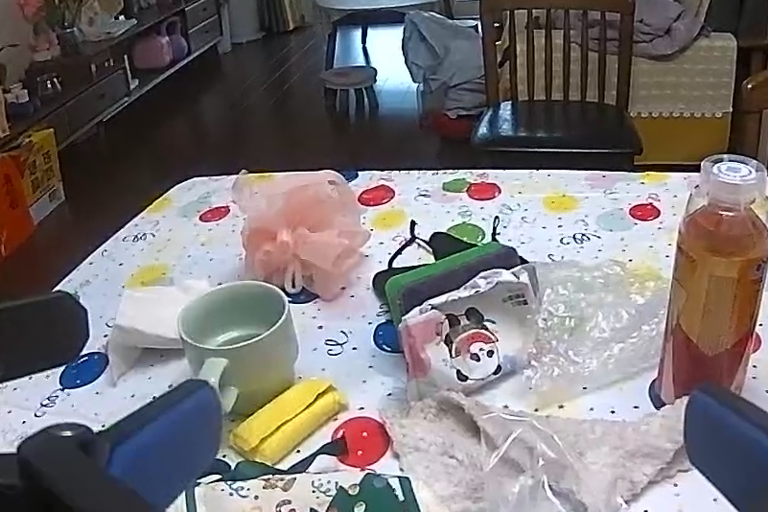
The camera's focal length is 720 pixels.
Loading items starting from the right side of the image, is the orange bottle at x=724, y=231 loaded after or before the green mug? Answer: before
If the image were mirrored left-to-right, which side would the green mug be on relative to the panda-print packet at x=469, y=339, left or right? Answer: right
If the arm must stay on the far side of the orange bottle at x=724, y=231 from the panda-print packet at x=469, y=339, which side of the orange bottle at x=724, y=231 should it be on, right or left? Answer: right
